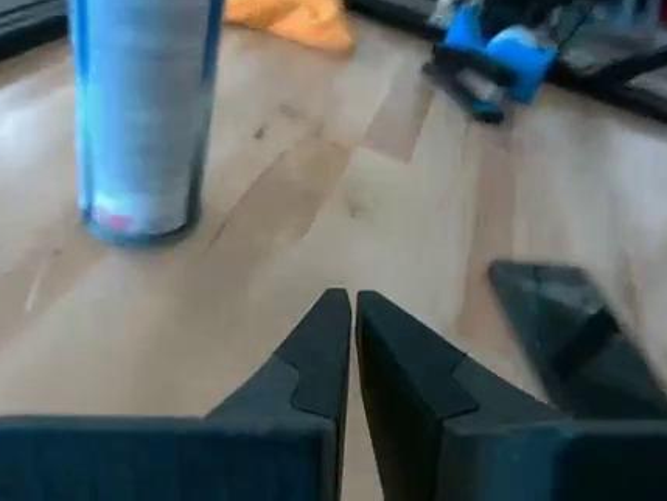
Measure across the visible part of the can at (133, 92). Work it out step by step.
Physical span ~ 6.2 cm
Opposite edges: (76, 92), (213, 92)
Span in the image = 213 - 76 = 137 px
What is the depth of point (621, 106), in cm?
63.7
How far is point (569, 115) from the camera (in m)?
0.59
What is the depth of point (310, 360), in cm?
7.2
